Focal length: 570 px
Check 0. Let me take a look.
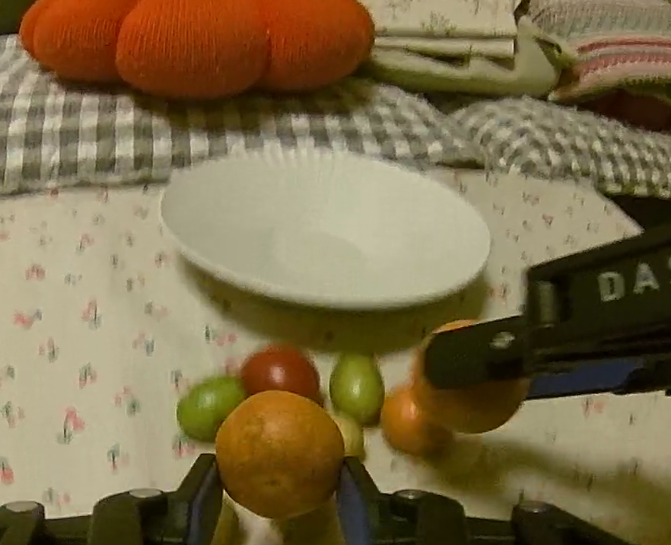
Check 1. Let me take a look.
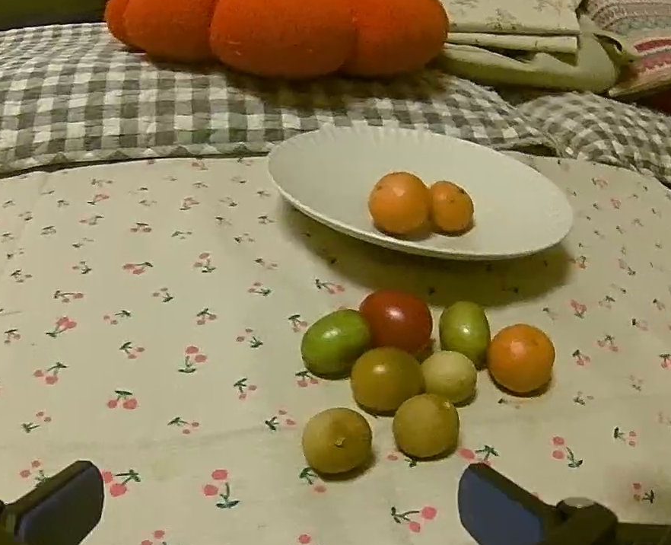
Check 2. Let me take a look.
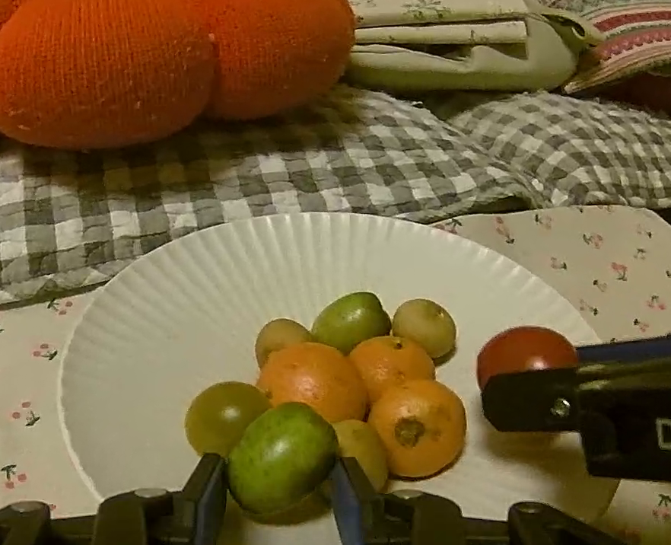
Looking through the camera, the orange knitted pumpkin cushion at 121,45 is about two hundred fifty-eight millimetres away.
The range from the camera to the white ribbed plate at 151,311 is two hundred twenty-five millimetres.
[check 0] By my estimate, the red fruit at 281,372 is two hundred forty-eight millimetres from the camera.
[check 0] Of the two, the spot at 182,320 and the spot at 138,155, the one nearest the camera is the spot at 182,320.
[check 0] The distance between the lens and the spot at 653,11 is six hundred ninety millimetres.
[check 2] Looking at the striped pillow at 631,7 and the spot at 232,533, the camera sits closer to the spot at 232,533.
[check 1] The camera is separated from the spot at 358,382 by two hundred thirty-nine millimetres.
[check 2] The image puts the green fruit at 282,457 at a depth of one hundred thirty-nine millimetres.
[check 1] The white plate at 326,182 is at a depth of four hundred three millimetres.
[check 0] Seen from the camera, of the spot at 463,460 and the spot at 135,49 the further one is the spot at 135,49.
